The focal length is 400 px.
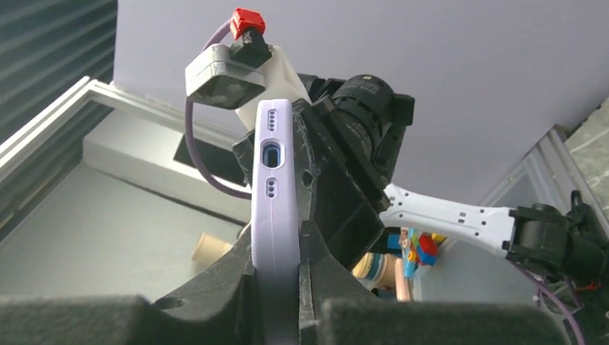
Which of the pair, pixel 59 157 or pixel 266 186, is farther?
pixel 59 157

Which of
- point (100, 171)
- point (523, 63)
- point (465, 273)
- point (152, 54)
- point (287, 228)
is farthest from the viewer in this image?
point (100, 171)

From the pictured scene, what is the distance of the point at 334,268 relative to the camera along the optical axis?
0.093 metres

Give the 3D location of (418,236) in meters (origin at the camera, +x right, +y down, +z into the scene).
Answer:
(0.301, 0.168, 1.043)

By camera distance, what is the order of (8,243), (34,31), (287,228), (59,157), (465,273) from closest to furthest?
(287,228) < (465,273) < (34,31) < (8,243) < (59,157)

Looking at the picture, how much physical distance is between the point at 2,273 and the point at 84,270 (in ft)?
1.682

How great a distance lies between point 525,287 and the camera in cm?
68.6

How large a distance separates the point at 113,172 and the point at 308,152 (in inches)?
139.19

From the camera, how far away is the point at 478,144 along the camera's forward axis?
81.0cm

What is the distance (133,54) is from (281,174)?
81.1 centimetres

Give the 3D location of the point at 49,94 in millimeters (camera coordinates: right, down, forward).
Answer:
(-1743, -534, 2663)

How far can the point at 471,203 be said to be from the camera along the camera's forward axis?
35.86 inches

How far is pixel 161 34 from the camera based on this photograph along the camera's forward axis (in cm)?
76.4

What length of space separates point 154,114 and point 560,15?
781 mm

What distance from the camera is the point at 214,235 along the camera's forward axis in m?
3.294

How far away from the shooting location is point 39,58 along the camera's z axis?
2.454m

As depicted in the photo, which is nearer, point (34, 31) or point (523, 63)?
point (523, 63)

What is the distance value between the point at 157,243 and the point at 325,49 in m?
2.760

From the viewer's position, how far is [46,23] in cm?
240.2

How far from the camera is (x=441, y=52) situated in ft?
2.300

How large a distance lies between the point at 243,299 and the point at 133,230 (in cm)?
334.2

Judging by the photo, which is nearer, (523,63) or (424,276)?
(523,63)

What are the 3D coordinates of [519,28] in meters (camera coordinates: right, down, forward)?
(0.359, -0.240, 0.655)
